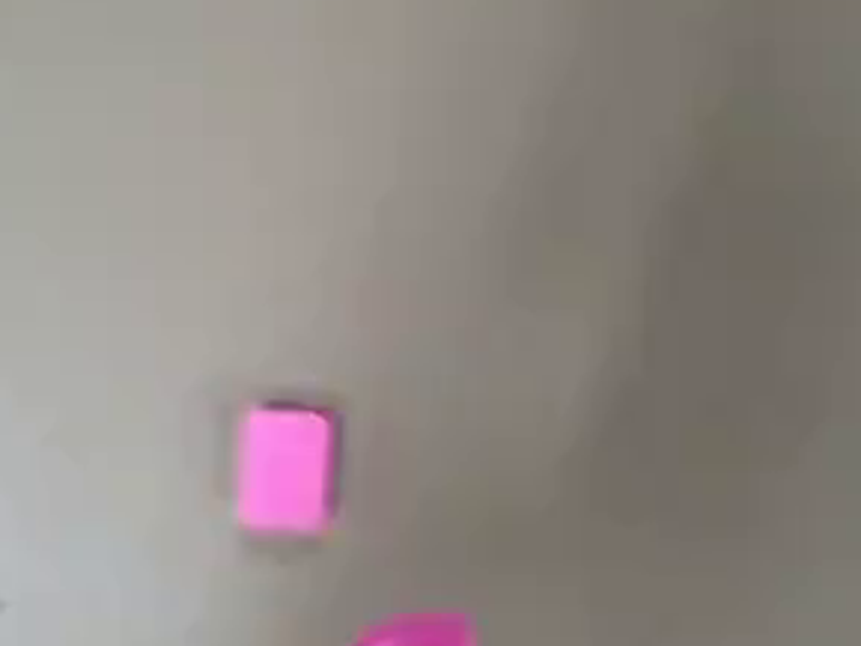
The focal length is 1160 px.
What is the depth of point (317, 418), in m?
0.318
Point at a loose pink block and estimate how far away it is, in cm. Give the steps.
Pixel: (284, 468)
Edge pixels: (286, 403), (286, 537)
Apparent span = 537 - 403 = 134 px
Actual span ≈ 3.7 cm
Distance from the camera = focal length · actual span / apparent span = 1160 · 3.7 / 134 = 32.0 cm
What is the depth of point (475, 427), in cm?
33.5
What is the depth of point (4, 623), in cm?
32.2
